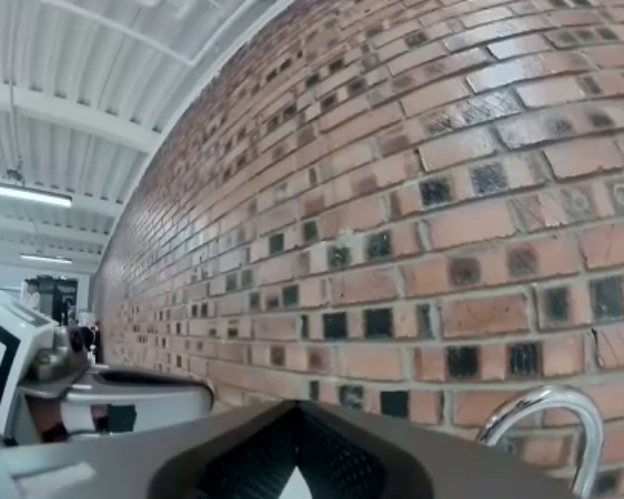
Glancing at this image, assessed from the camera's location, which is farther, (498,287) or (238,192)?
(238,192)

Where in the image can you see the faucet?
(590, 433)

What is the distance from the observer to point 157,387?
0.12 m

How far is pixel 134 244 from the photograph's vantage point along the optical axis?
149.4 centimetres

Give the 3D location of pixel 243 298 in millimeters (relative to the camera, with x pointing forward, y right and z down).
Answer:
(541, -167, 118)

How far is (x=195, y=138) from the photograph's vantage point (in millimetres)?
1018

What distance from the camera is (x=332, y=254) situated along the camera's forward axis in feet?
1.36

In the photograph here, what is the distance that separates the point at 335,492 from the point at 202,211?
2.821 ft

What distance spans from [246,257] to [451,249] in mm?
443

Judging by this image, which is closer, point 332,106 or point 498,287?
point 498,287

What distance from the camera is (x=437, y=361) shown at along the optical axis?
271 mm

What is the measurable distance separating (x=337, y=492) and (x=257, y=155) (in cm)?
69.4

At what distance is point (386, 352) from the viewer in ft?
1.04

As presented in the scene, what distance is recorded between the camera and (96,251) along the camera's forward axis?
3.50m

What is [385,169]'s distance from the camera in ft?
1.27

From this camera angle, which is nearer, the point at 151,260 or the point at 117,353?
the point at 151,260

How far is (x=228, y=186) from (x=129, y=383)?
25.81 inches

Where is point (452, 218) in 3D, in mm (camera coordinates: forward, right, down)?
(306, 197, -48)
